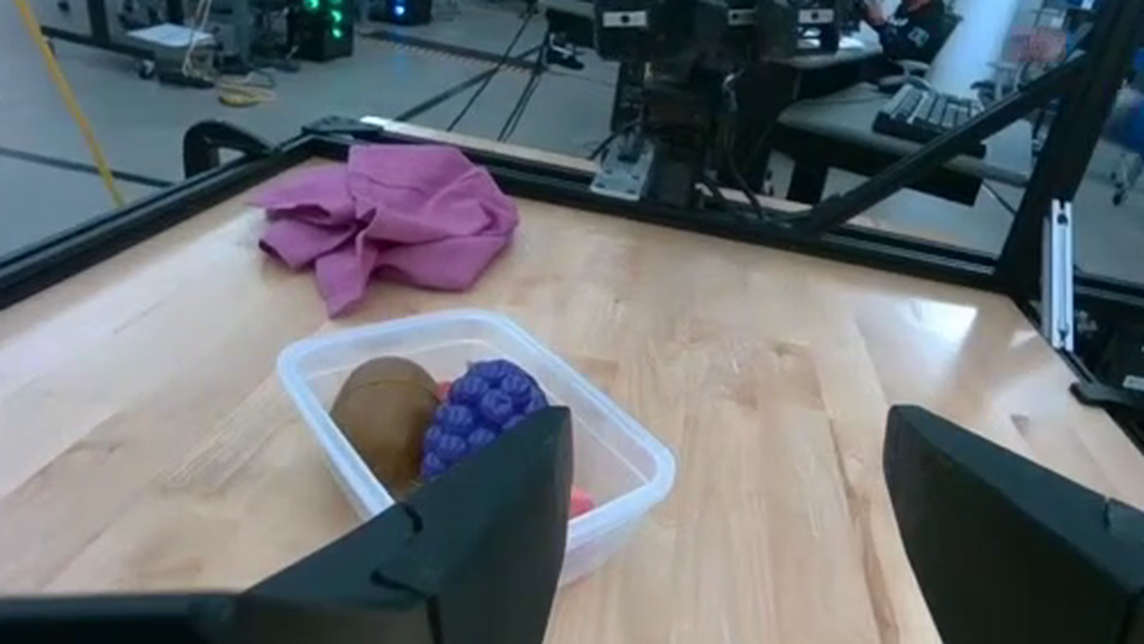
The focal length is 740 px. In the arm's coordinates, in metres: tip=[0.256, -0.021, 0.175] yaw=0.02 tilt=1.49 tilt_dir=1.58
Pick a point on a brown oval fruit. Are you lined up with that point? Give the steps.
Brown oval fruit: pixel (384, 409)
Where the gripper would land if lowered vertically: below the picture
Offset right in the picture ≈ -0.115 m
Offset up in the picture ≈ 0.192 m
Picture right, in the arm's axes = (cos(yaw), sin(yaw)) = (cos(0.02), sin(0.02)) = (1.000, 0.020)
Picture up, in the arm's axes = (-sin(yaw), cos(yaw)) = (-0.020, 1.000)
Move = offset right × picture right + offset up × picture up = -0.115 × (1.000, 0.020) + 0.192 × (-0.020, 1.000) = (-0.119, 0.190) m
Goal = tip + move = (0.256, -0.021) + (-0.119, 0.190) = (0.137, 0.169) m
Length of the move = √((-0.119)² + 0.190²) = 0.224 m
Lined up (within 0.02 m)? 0.224 ≥ 0.02, so no
